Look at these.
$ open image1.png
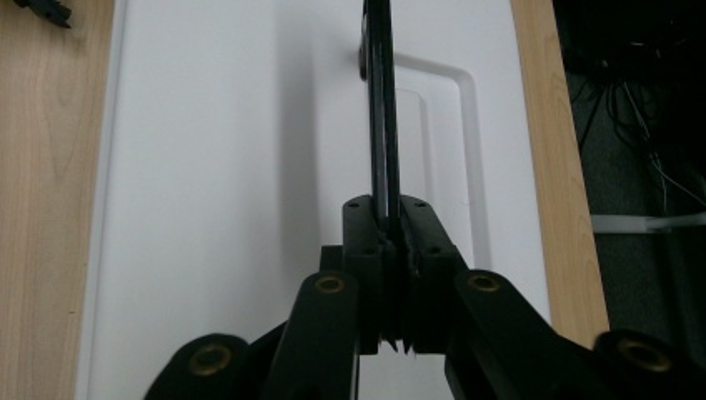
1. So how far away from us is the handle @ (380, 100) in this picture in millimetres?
About 112 mm.
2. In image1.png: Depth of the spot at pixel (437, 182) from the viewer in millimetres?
Looks like 330 mm.
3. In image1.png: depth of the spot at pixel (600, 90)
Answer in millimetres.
1427 mm from the camera.
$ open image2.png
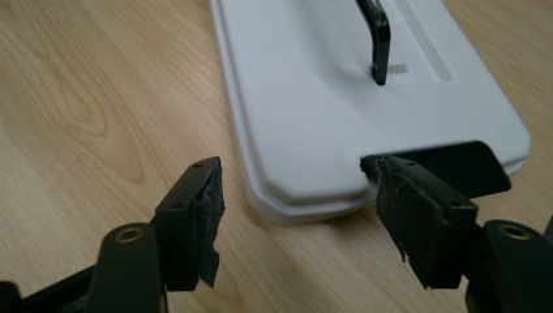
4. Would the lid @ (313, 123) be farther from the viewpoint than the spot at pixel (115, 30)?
No.
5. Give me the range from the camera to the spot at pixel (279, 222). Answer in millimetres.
Its depth is about 145 mm.
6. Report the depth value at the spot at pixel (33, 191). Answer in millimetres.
139 mm.
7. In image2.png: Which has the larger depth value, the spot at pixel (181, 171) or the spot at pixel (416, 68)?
I think the spot at pixel (416, 68).
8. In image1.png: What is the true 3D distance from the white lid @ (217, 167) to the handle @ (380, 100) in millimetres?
I get 182 mm.
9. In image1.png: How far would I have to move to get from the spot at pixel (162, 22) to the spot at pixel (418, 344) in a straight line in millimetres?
Best guess: 287 mm.
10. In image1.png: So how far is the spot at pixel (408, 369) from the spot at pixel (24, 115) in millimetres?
My estimate is 318 mm.
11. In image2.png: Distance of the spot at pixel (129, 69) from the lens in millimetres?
Maybe 178 mm.
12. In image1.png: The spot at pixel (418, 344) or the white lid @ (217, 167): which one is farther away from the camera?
The white lid @ (217, 167), I'd say.
